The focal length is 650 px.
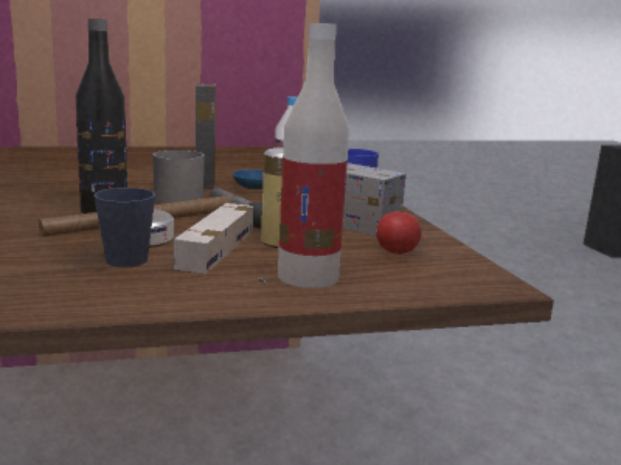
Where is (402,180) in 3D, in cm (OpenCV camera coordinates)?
(14.0, -8.0, 100.0)

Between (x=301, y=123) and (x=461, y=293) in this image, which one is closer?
(x=301, y=123)

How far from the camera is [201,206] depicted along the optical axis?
102.9 centimetres

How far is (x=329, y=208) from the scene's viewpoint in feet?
2.452

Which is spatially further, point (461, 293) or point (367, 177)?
point (367, 177)

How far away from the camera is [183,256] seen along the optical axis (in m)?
0.791

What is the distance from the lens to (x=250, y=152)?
1610mm

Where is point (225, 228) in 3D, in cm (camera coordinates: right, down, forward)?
(-11.1, -0.5, 84.4)

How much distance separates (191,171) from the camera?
3.513ft

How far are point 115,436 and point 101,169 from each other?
28.95 inches

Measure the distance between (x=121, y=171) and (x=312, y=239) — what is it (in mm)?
409

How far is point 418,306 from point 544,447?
987mm

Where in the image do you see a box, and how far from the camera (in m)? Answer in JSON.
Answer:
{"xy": [207, 129], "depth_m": 1.182}

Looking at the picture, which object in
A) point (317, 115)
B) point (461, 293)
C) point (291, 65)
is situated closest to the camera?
point (317, 115)

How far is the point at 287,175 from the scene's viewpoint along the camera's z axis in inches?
29.36

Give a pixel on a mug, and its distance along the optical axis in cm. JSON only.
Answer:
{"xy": [177, 175], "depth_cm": 106.3}

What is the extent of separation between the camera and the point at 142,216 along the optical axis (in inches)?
30.71

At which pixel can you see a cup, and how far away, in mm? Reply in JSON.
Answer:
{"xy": [124, 223], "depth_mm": 772}

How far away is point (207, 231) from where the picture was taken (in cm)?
82.3

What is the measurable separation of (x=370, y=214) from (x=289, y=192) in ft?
0.845
